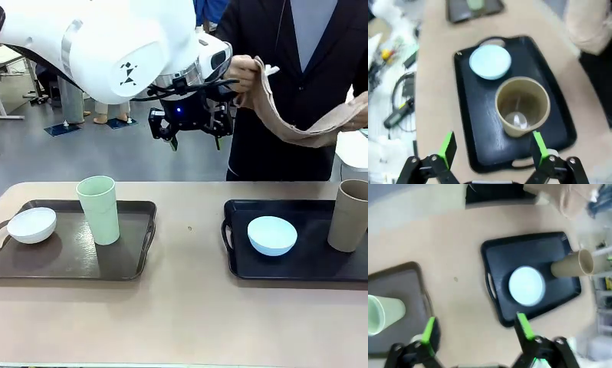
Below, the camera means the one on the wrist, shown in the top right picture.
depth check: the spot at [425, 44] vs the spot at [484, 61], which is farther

the spot at [425, 44]

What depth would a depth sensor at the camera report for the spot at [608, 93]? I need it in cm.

32 cm

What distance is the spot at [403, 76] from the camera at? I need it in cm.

65 cm

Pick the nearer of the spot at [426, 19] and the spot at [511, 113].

the spot at [511, 113]

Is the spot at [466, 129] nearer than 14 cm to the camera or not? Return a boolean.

false

